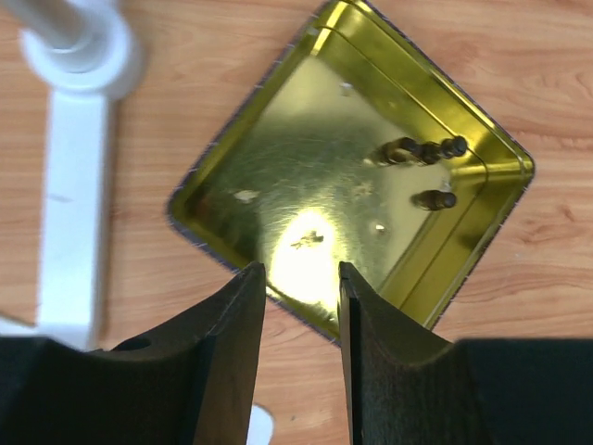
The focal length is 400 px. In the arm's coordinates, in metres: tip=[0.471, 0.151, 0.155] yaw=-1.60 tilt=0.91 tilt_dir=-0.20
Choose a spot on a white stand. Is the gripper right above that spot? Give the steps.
White stand: at (76, 186)
Going straight down, the gripper lands at: (271, 253)
Gap right in the picture: about -0.114 m
Gap up in the picture: about 0.042 m
Picture right, in the arm's axes = (cos(yaw), sin(yaw)) = (cos(-1.60), sin(-1.60)) = (-0.029, -1.000)
Picture up, in the arm's axes = (-sin(yaw), cos(yaw)) = (1.000, -0.029)
Move = gap right * picture right + gap up * picture up = -0.114 * (-0.029, -1.000) + 0.042 * (1.000, -0.029) = (0.045, 0.113) m
Goal = tip + move = (0.471, 0.151) + (0.045, 0.113) = (0.516, 0.264) m
Length of the move = sqrt(0.045^2 + 0.113^2) = 0.122 m
Lined up (within 0.02 m)? 0.122 >= 0.02, so no
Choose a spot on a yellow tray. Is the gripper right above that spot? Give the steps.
Yellow tray: at (317, 111)
Going straight down, the gripper lands at: (271, 253)
Gap right in the picture: about 0.032 m
Gap up in the picture: about 0.097 m
Picture right, in the arm's axes = (cos(yaw), sin(yaw)) = (cos(-1.60), sin(-1.60)) = (-0.029, -1.000)
Picture up, in the arm's axes = (-sin(yaw), cos(yaw)) = (1.000, -0.029)
Move = gap right * picture right + gap up * picture up = 0.032 * (-0.029, -1.000) + 0.097 * (1.000, -0.029) = (0.096, -0.035) m
Goal = tip + move = (0.471, 0.151) + (0.096, -0.035) = (0.567, 0.116) m
Length of the move = sqrt(0.096^2 + (-0.035)^2) = 0.102 m
Lined up (within 0.02 m)? 0.102 >= 0.02, so no
